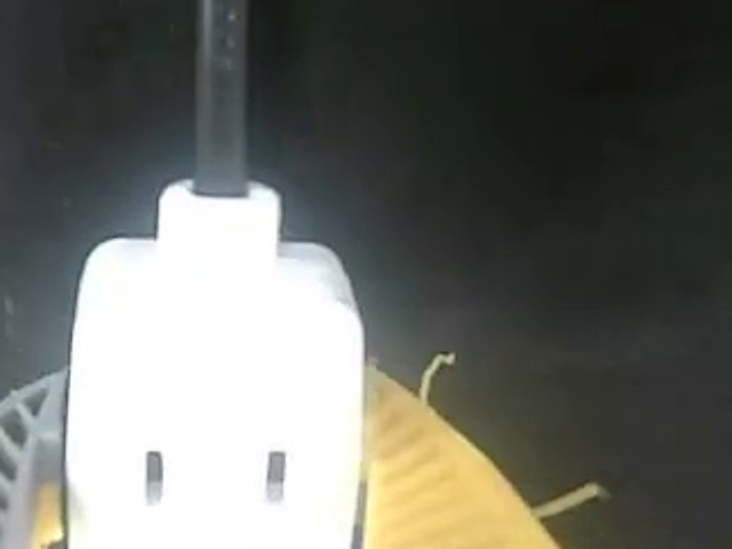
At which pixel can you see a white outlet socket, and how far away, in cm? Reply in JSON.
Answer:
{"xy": [214, 529], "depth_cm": 11.6}

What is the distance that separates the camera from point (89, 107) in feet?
0.379

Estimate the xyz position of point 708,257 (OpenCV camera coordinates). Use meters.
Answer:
(0.045, -0.002, 0.145)

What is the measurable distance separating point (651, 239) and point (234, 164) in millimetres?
60

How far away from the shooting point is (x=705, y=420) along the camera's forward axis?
0.162 m

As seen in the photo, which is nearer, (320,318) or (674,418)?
(320,318)

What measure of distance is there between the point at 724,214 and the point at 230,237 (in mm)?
68

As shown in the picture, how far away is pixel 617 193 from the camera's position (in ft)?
0.448

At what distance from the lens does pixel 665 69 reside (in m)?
0.129

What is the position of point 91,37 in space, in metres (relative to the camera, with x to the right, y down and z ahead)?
(-0.030, -0.026, 0.111)

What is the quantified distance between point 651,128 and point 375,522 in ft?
0.197

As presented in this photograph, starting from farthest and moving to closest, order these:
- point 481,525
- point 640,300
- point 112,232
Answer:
1. point 640,300
2. point 112,232
3. point 481,525

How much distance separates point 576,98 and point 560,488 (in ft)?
0.210

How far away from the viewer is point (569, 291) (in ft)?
0.471

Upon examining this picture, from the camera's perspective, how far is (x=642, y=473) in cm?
16.5

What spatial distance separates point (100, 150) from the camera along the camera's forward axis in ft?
0.390

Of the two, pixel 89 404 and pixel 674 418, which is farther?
pixel 674 418

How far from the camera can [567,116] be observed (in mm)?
129
